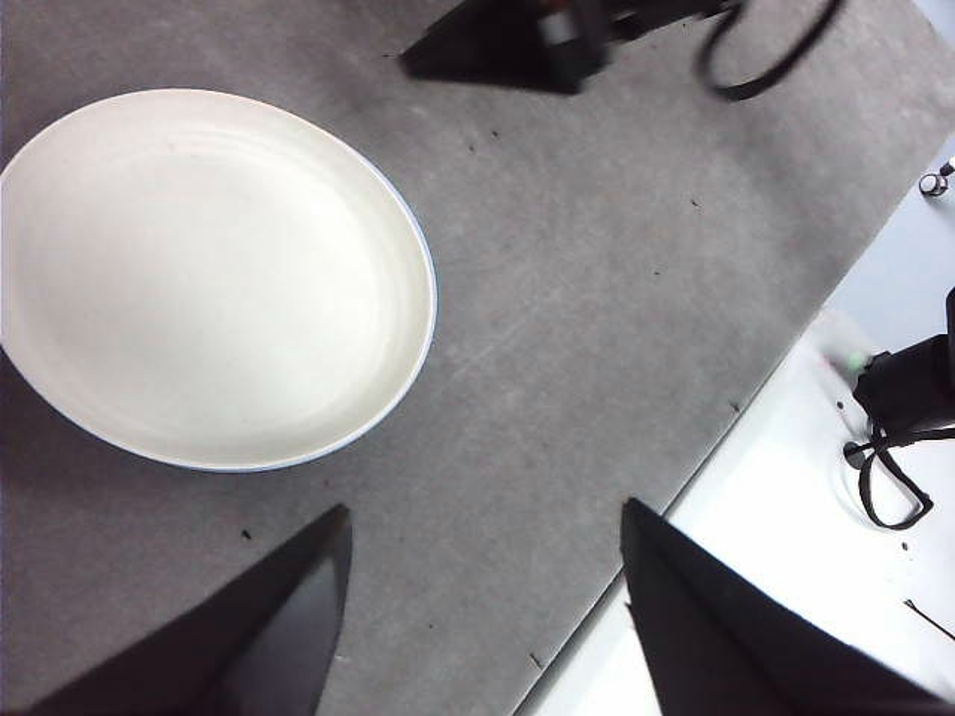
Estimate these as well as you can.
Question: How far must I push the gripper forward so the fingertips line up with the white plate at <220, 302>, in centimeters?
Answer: Around 22.1 cm.

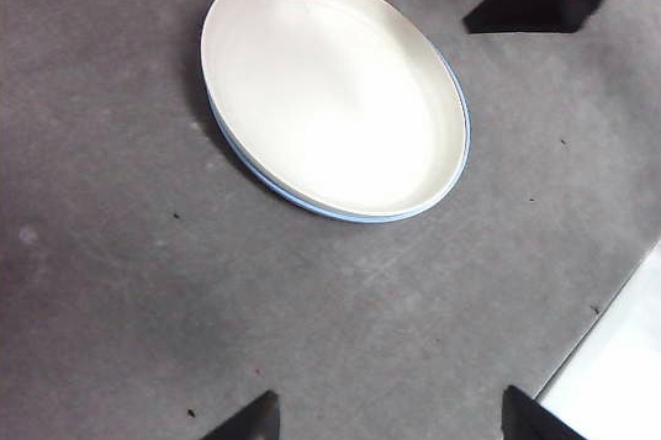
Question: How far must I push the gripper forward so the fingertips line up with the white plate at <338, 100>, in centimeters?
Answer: Around 34.8 cm.

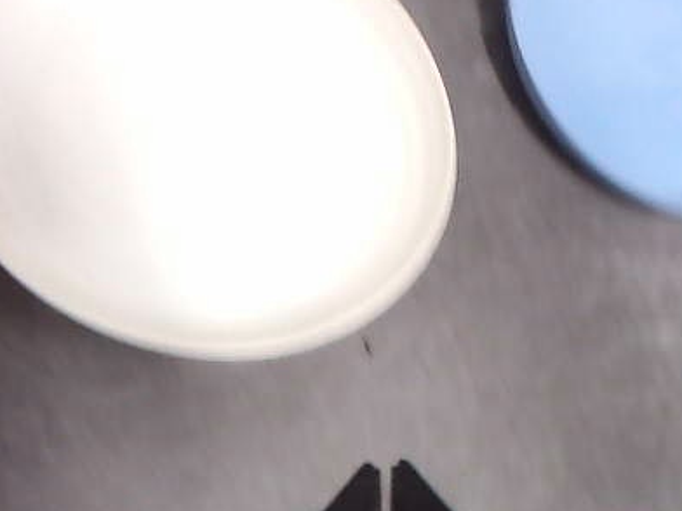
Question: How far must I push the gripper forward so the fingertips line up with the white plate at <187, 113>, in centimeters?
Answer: Around 22.6 cm.

